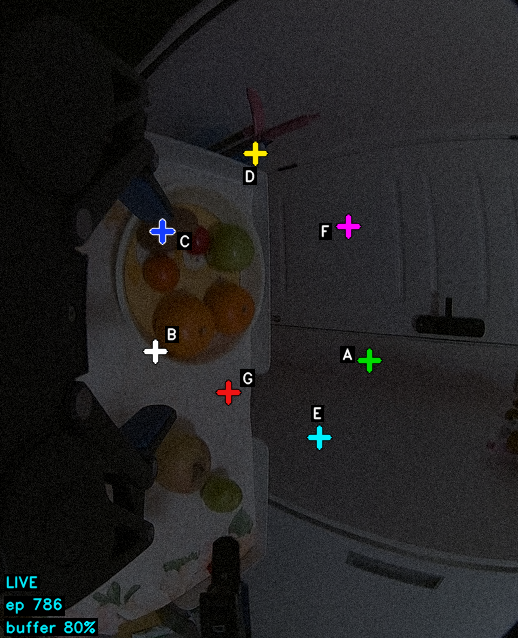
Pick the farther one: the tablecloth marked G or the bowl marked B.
tablecloth
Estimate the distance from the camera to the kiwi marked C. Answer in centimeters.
25.4
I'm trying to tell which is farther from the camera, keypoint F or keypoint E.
keypoint F
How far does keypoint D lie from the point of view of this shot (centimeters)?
81.6
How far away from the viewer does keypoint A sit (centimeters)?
118.1
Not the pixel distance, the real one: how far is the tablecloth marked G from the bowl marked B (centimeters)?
15.5
